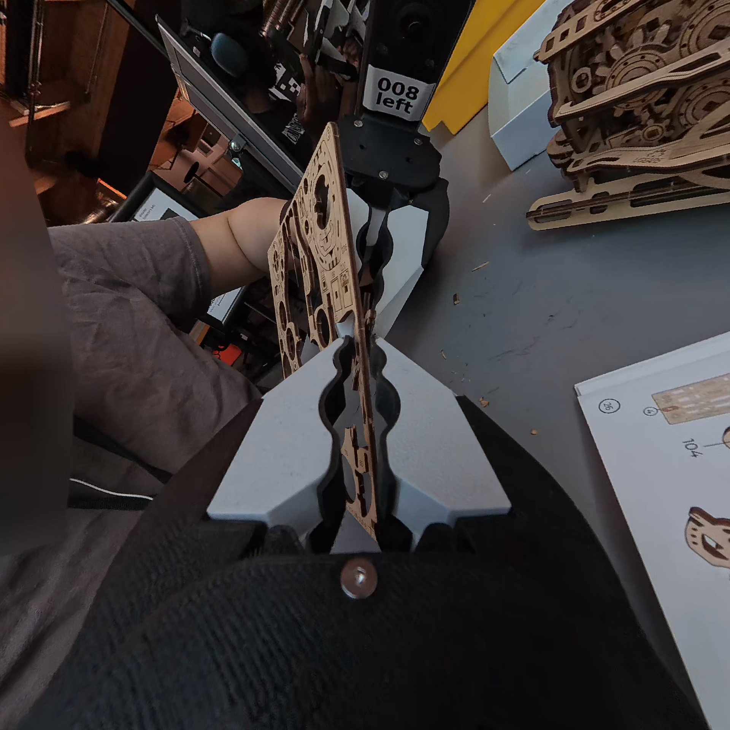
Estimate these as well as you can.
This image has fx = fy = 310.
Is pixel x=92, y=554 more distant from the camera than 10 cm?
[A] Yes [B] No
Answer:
A
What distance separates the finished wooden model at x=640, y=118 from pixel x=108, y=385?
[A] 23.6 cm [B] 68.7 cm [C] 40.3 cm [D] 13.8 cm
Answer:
C
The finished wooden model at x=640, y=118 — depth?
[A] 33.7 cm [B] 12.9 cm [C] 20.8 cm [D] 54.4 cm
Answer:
B
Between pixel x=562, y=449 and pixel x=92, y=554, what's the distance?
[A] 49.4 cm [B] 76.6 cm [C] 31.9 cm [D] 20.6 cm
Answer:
C
